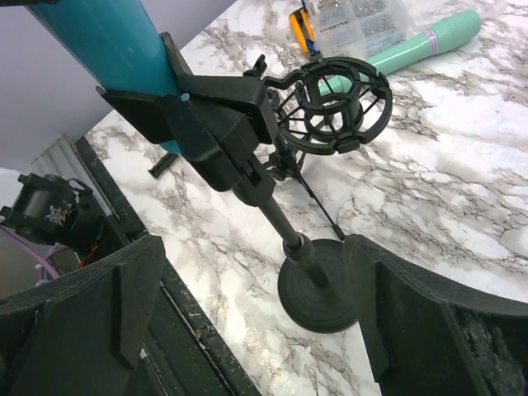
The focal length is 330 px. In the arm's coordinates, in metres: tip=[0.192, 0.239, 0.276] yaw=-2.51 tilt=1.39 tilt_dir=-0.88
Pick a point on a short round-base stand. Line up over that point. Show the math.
Short round-base stand: at (322, 308)
Where the gripper would land: (331, 322)
Gap right in the picture ≈ -0.009 m
Gap up in the picture ≈ 0.015 m
Picture right, in the arm's axes = (cos(yaw), sin(yaw)) = (cos(-2.51), sin(-2.51)) = (-0.807, -0.590)
Picture up, in the arm's axes = (-sin(yaw), cos(yaw)) = (0.590, -0.807)
Move = gap right × picture right + gap up × picture up = -0.009 × (-0.807, -0.590) + 0.015 × (0.590, -0.807) = (0.016, -0.007) m
New position = tip + move = (0.192, 0.239) + (0.016, -0.007) = (0.208, 0.232) m
Length of the move = √(0.016² + (-0.007)²) = 0.017 m
Lined up to begin with (within 0.02 m)? 0.017 < 0.02, so yes
